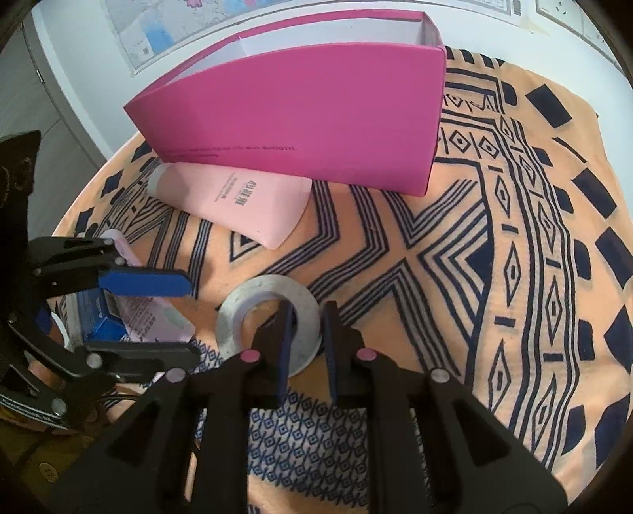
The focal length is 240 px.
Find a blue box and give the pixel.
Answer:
(98, 328)

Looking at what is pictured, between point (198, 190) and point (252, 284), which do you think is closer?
point (252, 284)

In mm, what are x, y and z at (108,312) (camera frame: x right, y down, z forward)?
(-144, 47, 128)

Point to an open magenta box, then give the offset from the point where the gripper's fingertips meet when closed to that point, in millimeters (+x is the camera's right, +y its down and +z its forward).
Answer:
(301,119), offset (-5, -117, 9)

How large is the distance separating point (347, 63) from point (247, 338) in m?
0.156

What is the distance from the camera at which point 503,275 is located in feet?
0.360

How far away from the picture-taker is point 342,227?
155 millimetres

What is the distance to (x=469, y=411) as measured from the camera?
0.047 meters

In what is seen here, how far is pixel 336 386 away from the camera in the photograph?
0.069m

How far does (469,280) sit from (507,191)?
0.308 ft

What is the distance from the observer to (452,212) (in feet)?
0.464

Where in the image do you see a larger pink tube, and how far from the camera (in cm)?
(244, 202), 16.5 cm

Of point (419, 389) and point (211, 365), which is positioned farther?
point (211, 365)

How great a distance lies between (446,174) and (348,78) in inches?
4.35

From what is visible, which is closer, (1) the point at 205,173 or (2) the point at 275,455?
(2) the point at 275,455

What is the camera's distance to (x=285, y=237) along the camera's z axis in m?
0.157

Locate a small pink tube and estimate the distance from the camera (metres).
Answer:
(151, 316), 0.127 metres

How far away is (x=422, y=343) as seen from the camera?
105mm

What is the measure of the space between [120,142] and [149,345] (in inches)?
50.87

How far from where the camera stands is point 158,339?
0.121 meters

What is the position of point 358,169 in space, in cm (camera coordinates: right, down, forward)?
(3.5, -5.5, 15.9)

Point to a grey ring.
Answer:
[272,286]
